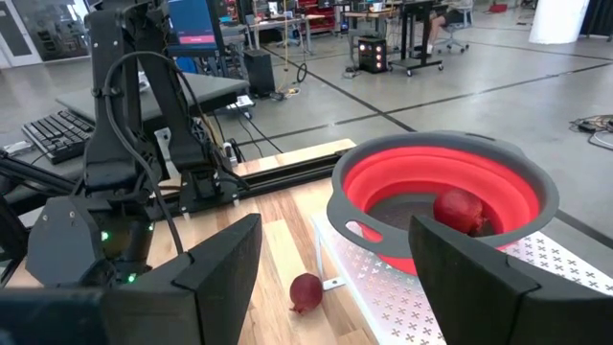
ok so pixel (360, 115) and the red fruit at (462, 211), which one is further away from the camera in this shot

pixel (360, 115)

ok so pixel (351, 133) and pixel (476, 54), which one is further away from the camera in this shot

pixel (476, 54)

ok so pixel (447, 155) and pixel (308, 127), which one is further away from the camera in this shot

pixel (308, 127)

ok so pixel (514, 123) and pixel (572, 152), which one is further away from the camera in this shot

pixel (514, 123)

